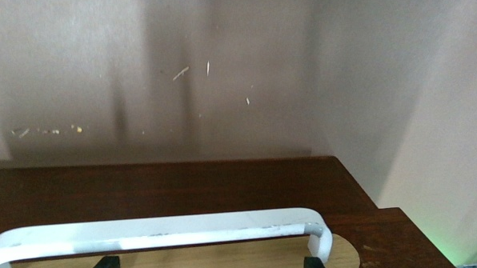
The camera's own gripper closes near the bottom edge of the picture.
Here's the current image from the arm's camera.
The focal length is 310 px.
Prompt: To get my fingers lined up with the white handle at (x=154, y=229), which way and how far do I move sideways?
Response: Left by 2.8 centimeters.

